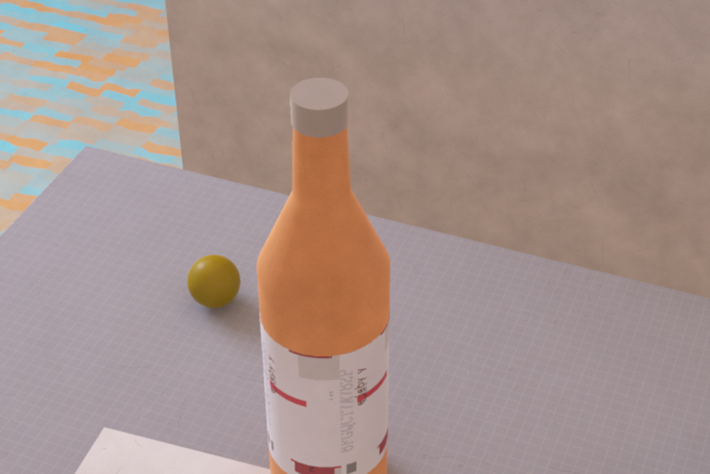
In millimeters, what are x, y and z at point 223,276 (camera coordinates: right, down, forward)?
(-96, 29, 991)

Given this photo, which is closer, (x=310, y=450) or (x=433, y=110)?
(x=310, y=450)

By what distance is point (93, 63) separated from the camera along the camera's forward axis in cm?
275.7

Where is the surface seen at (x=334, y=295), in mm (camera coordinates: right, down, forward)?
(-11, 32, 736)

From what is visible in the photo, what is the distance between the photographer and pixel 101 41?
282.5 centimetres

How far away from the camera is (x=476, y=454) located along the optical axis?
0.902 m

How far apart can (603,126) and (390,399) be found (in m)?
0.370

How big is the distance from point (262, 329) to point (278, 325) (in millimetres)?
26

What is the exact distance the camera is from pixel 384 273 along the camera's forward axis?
755mm

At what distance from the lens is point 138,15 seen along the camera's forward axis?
114.33 inches

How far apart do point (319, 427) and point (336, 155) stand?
18.1cm

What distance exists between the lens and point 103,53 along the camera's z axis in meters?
2.786

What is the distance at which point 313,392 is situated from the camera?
0.780m

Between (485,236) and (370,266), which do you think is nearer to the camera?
(370,266)

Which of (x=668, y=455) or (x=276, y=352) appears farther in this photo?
(x=668, y=455)

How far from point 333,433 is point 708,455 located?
269 mm

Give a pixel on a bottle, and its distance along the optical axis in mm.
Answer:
(324, 305), 737 mm

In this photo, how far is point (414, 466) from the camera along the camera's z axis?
0.893m
